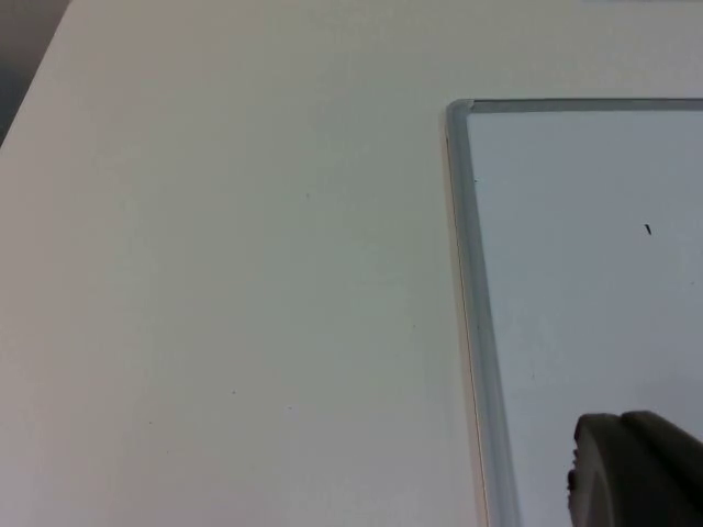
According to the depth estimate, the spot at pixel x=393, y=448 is 0.40 metres from the camera.
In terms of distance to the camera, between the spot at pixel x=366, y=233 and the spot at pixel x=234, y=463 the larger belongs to the spot at pixel x=366, y=233.
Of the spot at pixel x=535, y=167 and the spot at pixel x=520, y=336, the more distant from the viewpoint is the spot at pixel x=535, y=167.
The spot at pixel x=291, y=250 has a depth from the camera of 0.49 metres.
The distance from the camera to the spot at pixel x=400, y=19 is 0.69 metres.
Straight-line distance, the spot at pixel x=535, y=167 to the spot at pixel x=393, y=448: 0.27 metres.
